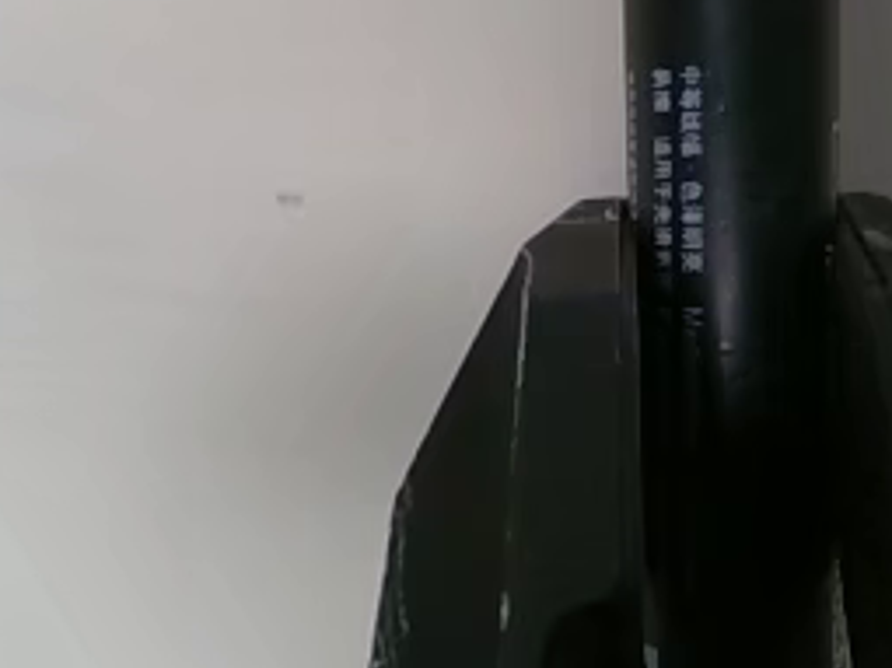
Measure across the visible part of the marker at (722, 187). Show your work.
Actual size ≈ 1.7 cm
Edges: (631, 187), (834, 187)
Size in the image = 834 − 631 = 203 px
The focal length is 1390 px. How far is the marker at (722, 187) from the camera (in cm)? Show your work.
Distance from the camera = focal length × actual size ÷ size in the image = 1390 × 1.7 ÷ 203 = 11.6 cm
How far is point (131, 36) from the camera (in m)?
0.15
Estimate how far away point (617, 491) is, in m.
0.09
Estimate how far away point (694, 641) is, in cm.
11.0
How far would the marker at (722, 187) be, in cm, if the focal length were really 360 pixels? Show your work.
Distance from the camera = focal length × actual size ÷ size in the image = 360 × 1.7 ÷ 203 = 3.0 cm
